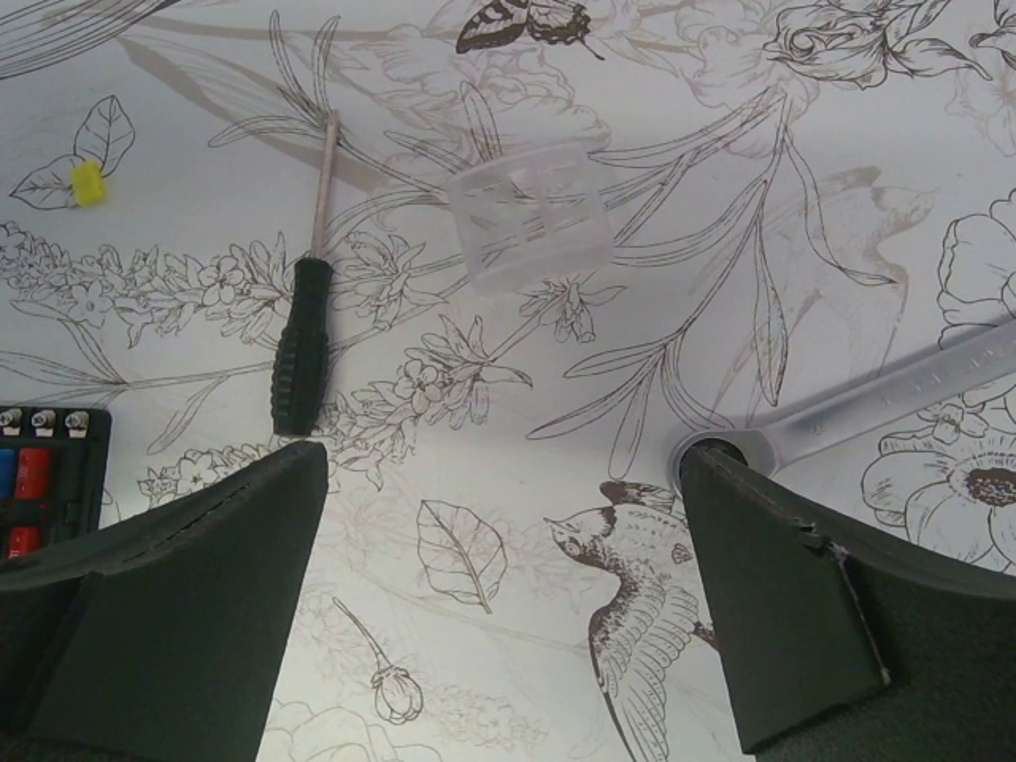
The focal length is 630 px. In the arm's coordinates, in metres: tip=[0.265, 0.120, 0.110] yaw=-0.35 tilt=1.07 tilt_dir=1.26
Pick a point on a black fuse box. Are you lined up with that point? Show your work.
Black fuse box: at (54, 448)
Going straight down, the gripper lands at: (520, 477)
Offset right in the picture ≈ -0.186 m
Offset up in the picture ≈ 0.012 m
Picture right, in the arm's axes = (cos(yaw), sin(yaw)) = (cos(-0.35), sin(-0.35)) = (0.939, -0.343)
Picture up, in the arm's axes = (-sin(yaw), cos(yaw)) = (0.343, 0.939)
Move = offset right × picture right + offset up × picture up = -0.186 × (0.939, -0.343) + 0.012 × (0.343, 0.939) = (-0.171, 0.075) m
New position = tip + move = (0.265, 0.120) + (-0.171, 0.075) = (0.094, 0.195) m
Distance to move = √((-0.171)² + 0.075²) = 0.187 m
Lined up (within 0.02 m)? 0.187 ≥ 0.02, so no
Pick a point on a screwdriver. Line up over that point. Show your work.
Screwdriver: at (302, 356)
Going straight down, the gripper lands at: (520, 477)
Offset right in the picture ≈ -0.085 m
Offset up in the picture ≈ 0.048 m
Picture right, in the arm's axes = (cos(yaw), sin(yaw)) = (cos(-0.35), sin(-0.35)) = (0.939, -0.343)
Picture up, in the arm's axes = (-sin(yaw), cos(yaw)) = (0.343, 0.939)
Move = offset right × picture right + offset up × picture up = -0.085 × (0.939, -0.343) + 0.048 × (0.343, 0.939) = (-0.063, 0.074) m
New position = tip + move = (0.265, 0.120) + (-0.063, 0.074) = (0.202, 0.194) m
Distance to move = √((-0.063)² + 0.074²) = 0.097 m
Lined up before moving (within 0.02 m)? 0.097 ≥ 0.02, so no
